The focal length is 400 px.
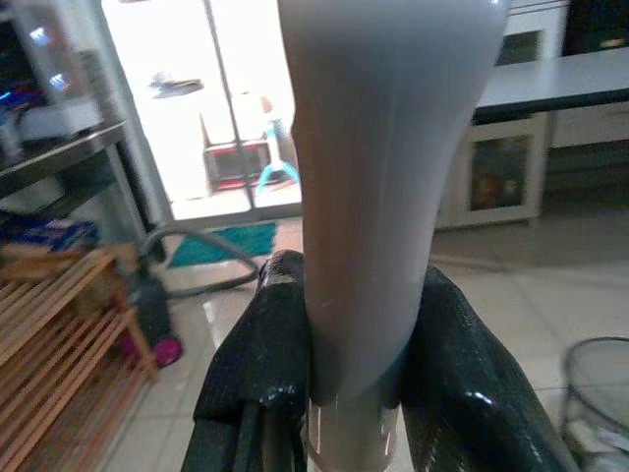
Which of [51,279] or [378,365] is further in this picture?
[51,279]

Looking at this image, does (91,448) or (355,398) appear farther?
(91,448)

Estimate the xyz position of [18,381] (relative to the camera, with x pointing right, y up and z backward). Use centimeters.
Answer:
(-64.2, -30.8, -86.1)

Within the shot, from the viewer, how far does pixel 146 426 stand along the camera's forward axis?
968 millimetres

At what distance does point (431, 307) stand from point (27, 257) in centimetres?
118.3

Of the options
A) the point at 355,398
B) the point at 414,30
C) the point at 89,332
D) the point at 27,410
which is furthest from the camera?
the point at 89,332

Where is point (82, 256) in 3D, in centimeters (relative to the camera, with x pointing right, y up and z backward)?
(-56.6, -4.3, -96.5)

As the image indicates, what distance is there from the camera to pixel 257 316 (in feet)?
0.21

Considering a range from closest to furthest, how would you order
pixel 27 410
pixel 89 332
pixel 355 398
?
1. pixel 355 398
2. pixel 27 410
3. pixel 89 332

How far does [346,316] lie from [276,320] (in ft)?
0.04

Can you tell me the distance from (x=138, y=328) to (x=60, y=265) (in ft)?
0.84

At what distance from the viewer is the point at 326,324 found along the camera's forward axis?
65 mm

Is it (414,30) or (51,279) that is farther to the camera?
(51,279)

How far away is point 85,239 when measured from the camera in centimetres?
113.4

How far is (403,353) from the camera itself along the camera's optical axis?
0.07m

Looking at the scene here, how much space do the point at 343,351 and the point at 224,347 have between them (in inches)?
0.76

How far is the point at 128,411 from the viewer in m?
1.01

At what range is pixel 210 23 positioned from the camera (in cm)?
153.8

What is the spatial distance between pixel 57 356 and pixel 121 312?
6.32 inches

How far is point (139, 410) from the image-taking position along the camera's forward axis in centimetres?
100.7

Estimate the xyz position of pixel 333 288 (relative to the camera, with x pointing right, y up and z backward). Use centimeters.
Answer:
(0.3, -0.8, -6.0)

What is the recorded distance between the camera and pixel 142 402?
1027 mm
